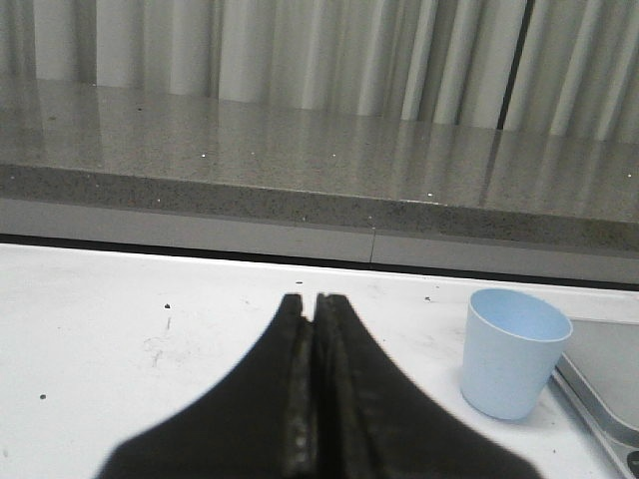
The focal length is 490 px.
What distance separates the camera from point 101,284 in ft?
1.67

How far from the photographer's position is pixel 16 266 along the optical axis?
525 mm

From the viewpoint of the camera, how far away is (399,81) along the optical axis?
1.18m

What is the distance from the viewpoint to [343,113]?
3.848 ft

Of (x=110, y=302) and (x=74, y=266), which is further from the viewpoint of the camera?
(x=74, y=266)

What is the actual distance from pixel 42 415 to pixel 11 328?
12.1 cm

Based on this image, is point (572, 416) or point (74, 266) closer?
point (572, 416)

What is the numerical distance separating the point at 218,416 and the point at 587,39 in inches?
51.82

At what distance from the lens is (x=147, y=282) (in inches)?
20.62

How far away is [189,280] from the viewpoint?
53.6 centimetres

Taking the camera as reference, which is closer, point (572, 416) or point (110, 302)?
point (572, 416)

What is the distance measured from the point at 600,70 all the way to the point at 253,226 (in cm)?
104.1

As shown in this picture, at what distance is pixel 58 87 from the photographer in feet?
3.38

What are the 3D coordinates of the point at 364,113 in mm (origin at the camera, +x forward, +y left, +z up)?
(1183, -108, 251)

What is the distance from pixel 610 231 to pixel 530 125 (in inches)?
27.85

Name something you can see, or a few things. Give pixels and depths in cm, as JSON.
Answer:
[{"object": "cup", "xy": [514, 351], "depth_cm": 35.6}]

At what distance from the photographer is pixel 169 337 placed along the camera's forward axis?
0.44 m

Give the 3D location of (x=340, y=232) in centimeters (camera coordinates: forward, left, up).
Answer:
(59.5, -2.5, -1.8)
